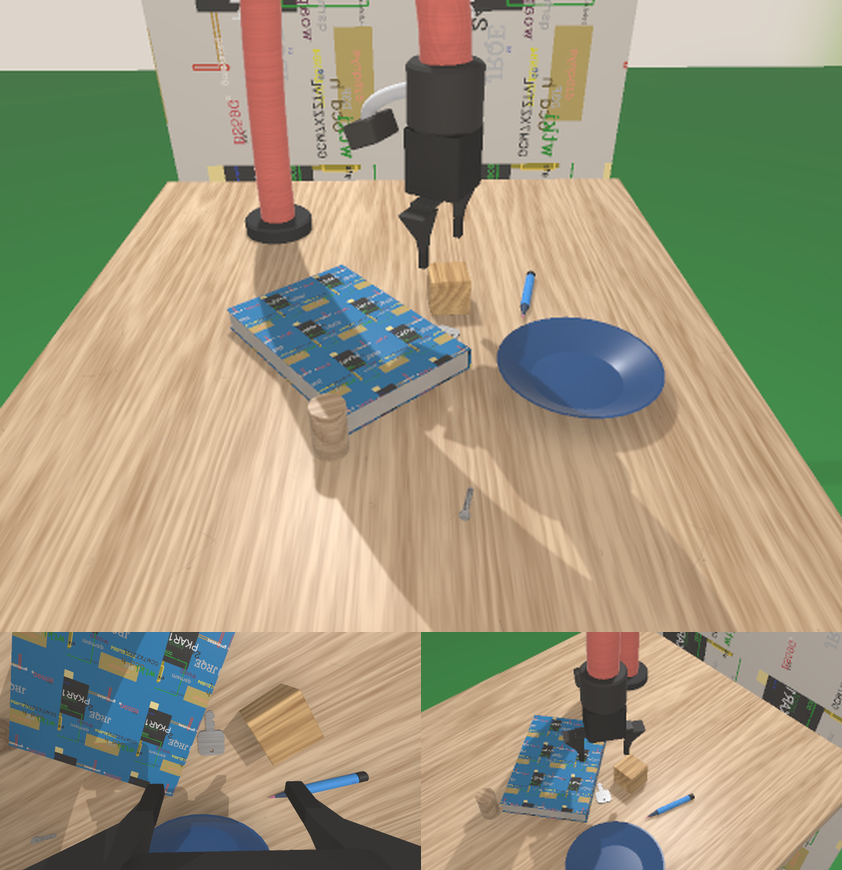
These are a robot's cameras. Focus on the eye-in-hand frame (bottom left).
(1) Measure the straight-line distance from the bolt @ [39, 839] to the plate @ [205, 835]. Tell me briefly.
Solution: It's about 19.9 centimetres.
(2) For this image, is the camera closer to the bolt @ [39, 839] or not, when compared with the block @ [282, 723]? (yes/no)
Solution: no
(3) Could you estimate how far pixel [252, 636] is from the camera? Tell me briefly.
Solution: That's 17.8 centimetres.
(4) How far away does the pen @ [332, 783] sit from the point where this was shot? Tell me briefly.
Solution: Close to 22.3 centimetres.
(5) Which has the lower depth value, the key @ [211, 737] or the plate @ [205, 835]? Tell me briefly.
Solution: The key, it seems.
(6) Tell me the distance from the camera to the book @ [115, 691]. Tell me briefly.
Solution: About 17.0 centimetres from the camera.
